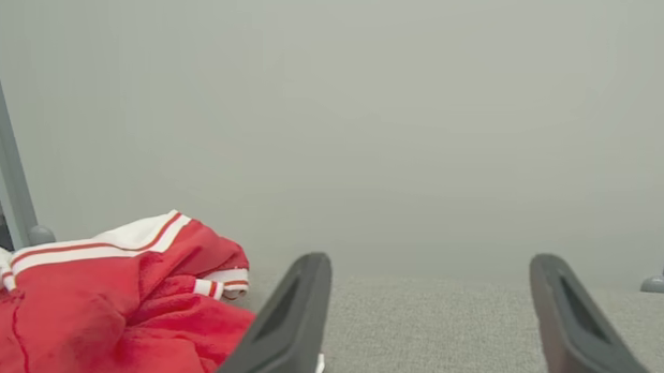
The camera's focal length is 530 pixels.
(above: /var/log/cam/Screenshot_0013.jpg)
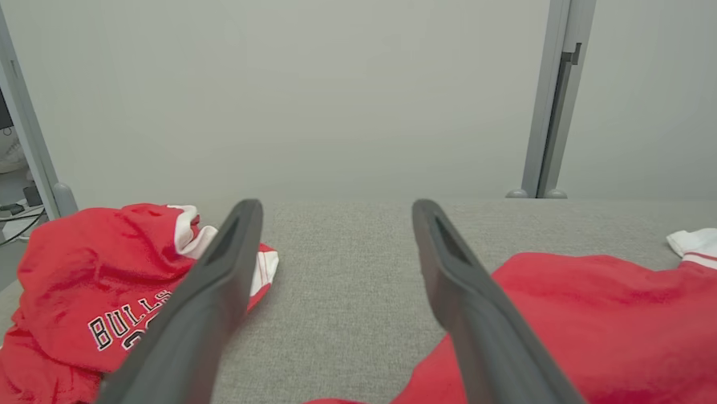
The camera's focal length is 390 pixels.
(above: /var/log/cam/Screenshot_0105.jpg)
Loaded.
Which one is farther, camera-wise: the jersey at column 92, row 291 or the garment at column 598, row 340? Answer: The jersey.
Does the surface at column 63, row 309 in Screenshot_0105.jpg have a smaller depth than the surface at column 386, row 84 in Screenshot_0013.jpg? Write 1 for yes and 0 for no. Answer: 1
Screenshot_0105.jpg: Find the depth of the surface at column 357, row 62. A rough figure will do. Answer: Around 665 millimeters.
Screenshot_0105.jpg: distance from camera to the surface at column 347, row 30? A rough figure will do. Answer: Around 643 millimeters.
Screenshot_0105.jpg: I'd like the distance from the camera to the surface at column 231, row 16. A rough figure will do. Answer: Around 649 millimeters.
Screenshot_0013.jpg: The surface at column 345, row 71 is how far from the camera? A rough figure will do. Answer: Around 708 millimeters.
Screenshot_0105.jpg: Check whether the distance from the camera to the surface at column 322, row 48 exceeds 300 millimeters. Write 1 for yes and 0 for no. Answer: 1
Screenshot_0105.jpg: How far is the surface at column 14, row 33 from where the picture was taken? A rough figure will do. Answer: Around 695 millimeters.
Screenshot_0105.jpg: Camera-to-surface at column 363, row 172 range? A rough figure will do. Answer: Around 760 millimeters.
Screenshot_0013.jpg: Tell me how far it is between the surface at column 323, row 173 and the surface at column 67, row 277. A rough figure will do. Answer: Around 491 millimeters.
